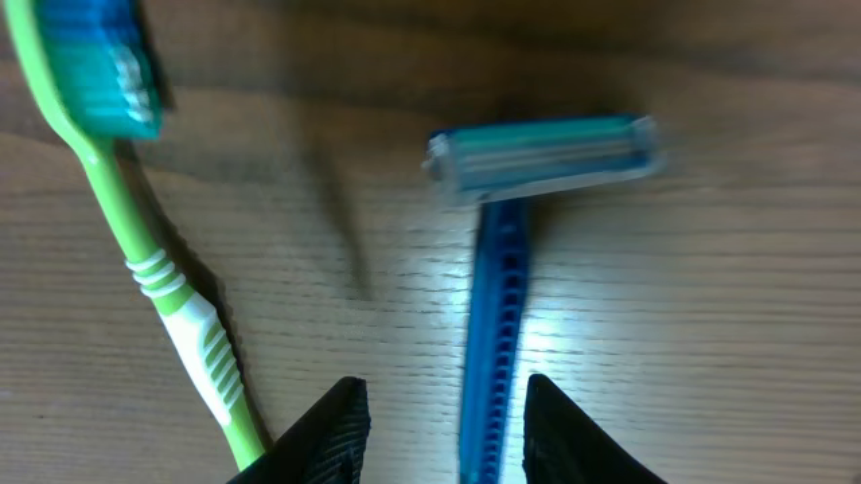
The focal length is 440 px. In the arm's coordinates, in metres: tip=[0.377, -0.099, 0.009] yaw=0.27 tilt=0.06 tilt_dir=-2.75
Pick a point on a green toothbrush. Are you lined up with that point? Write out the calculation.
Green toothbrush: pixel (76, 35)
Where the gripper would land: (434, 342)
Offset right in the image ≈ -0.061 m
Offset up in the image ≈ 0.071 m
Image right, in the arm's axes = (cos(yaw), sin(yaw)) = (cos(0.27), sin(0.27)) = (0.964, 0.267)
Image up, in the arm's axes = (-sin(yaw), cos(yaw)) = (-0.267, 0.964)
Move = offset right × image right + offset up × image up = -0.061 × (0.964, 0.267) + 0.071 × (-0.267, 0.964) = (-0.078, 0.052) m
Target = tip + move = (0.377, -0.099) + (-0.078, 0.052) = (0.299, -0.047) m
Distance to move = √((-0.078)² + 0.052²) = 0.094 m
Lined up (within 0.02 m)? 0.094 ≥ 0.02, so no
